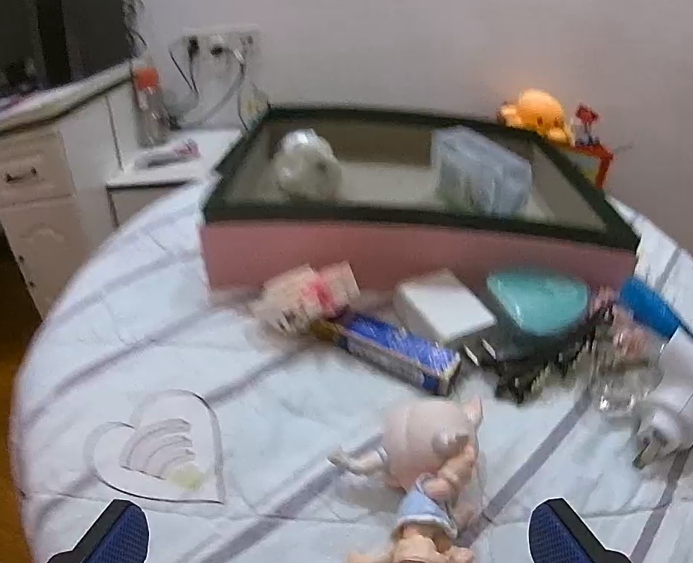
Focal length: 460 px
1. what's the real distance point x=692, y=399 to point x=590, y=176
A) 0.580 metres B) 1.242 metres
B
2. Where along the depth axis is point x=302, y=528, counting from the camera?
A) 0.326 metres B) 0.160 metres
B
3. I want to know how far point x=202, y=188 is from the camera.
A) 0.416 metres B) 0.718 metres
A
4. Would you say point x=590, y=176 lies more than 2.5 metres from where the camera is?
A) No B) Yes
A
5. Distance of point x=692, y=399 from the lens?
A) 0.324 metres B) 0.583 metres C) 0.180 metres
C
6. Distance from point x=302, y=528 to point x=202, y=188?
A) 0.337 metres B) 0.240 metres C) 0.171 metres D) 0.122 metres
A
